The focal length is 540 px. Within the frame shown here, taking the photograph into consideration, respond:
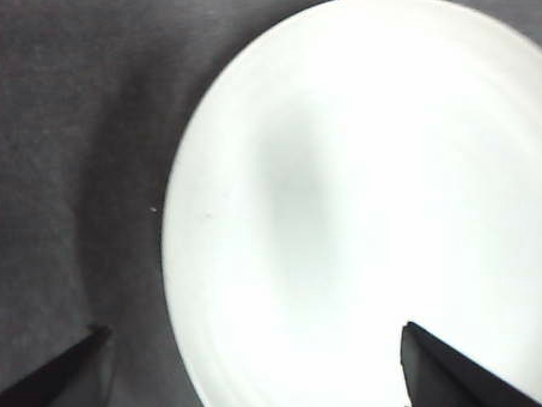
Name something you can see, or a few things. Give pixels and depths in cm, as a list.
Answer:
- white plate (395, 245): 23.0 cm

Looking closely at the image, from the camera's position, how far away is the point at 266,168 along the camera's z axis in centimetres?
21.8

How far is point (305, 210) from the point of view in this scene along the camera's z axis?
0.729 feet

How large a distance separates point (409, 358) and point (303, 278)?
0.105m

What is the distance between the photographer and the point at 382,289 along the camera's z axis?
0.737ft

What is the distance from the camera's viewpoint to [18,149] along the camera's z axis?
0.651 ft

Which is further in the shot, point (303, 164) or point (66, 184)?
point (303, 164)

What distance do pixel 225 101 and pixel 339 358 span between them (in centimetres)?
10.9

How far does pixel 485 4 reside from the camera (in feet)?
0.875

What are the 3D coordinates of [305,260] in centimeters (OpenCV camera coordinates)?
(1.4, 2.3, 21.9)

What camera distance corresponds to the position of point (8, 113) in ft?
0.655

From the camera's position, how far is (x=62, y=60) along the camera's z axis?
208mm

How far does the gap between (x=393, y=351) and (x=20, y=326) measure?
0.141 m

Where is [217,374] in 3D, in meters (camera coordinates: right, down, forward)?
(-0.019, 0.060, 0.189)

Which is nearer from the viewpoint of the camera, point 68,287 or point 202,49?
point 68,287

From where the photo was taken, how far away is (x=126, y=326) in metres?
0.199

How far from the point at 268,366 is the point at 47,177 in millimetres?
108
